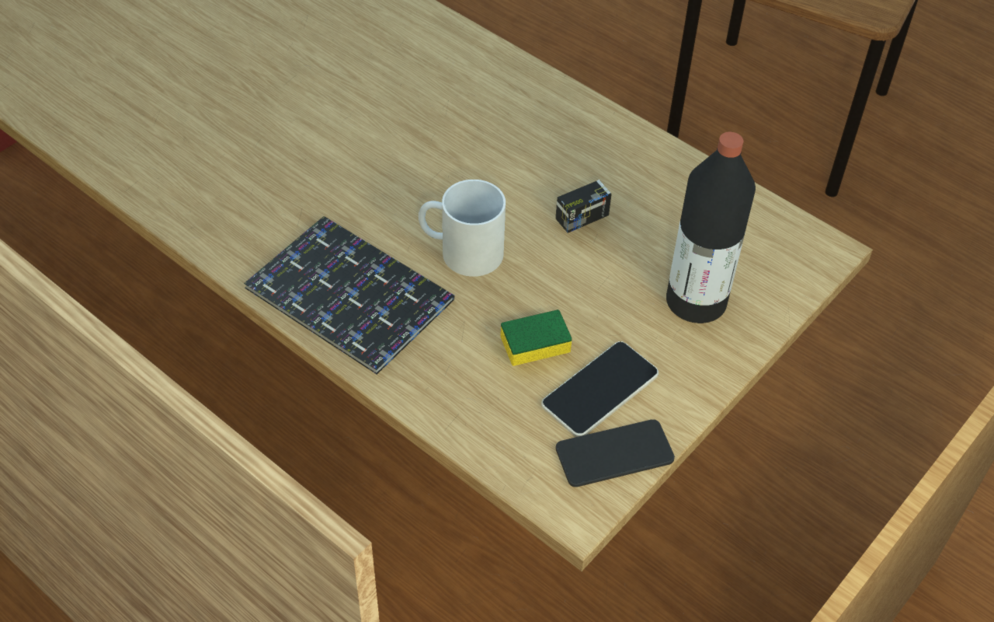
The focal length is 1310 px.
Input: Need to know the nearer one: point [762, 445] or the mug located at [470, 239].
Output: The mug located at [470, 239].
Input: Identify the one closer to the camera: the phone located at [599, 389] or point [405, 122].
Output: The phone located at [599, 389].
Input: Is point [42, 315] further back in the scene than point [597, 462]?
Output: No.
